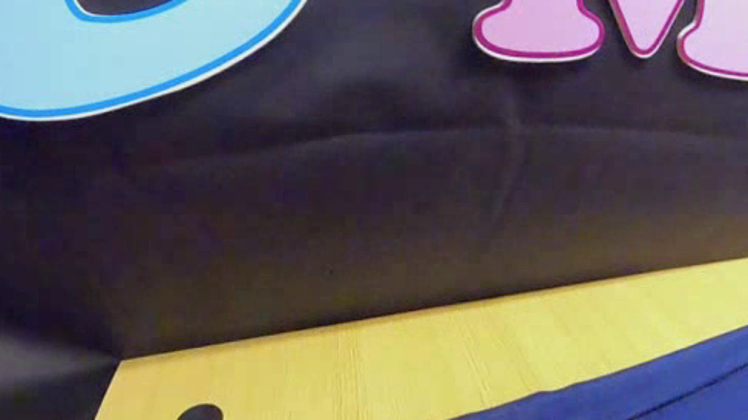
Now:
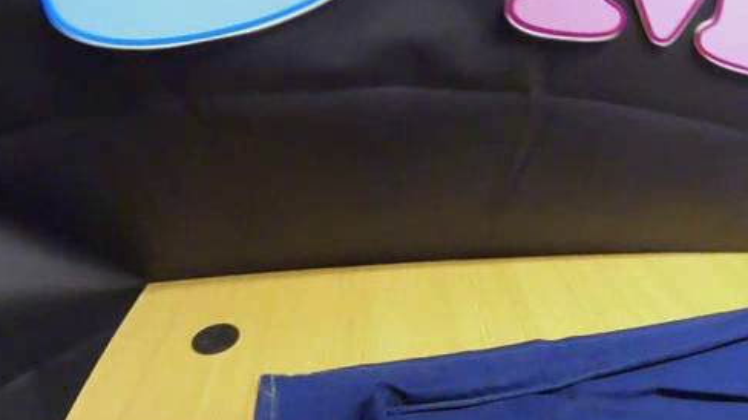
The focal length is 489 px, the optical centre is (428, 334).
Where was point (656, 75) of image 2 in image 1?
[639, 90]
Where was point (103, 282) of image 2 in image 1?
[74, 366]
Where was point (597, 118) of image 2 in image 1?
[579, 144]
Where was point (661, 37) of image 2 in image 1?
[643, 48]
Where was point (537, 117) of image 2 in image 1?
[515, 150]
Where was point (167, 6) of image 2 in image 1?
[87, 66]
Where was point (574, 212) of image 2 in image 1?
[561, 244]
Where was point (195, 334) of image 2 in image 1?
[177, 419]
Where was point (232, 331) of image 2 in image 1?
[215, 412]
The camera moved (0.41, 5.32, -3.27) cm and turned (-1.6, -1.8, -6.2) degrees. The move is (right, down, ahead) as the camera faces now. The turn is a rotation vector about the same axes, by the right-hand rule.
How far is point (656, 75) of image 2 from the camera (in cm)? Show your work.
Same point in image 1: (639, 90)
Lens distortion: too large to triangulate
Depth by eye ≈ 39.1 cm
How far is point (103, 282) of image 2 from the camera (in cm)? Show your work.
Same point in image 1: (74, 366)
Lens distortion: too large to triangulate
Depth by eye ≈ 50.7 cm
